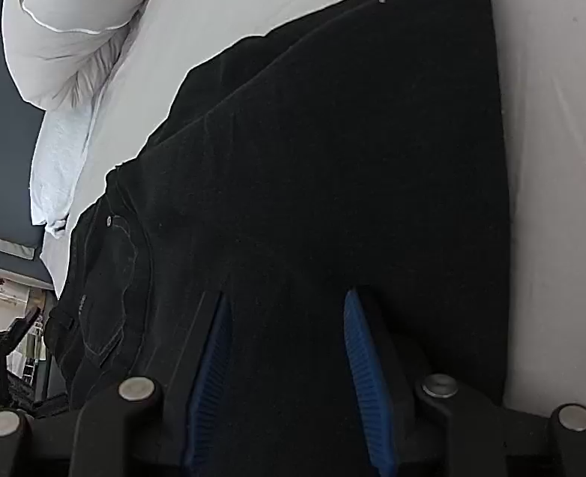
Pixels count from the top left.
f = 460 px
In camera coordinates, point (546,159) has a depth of 0.104m.
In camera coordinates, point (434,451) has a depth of 0.070m.
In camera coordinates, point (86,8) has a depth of 0.709m.
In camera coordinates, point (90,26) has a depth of 0.756m.
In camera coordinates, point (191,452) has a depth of 0.071m.
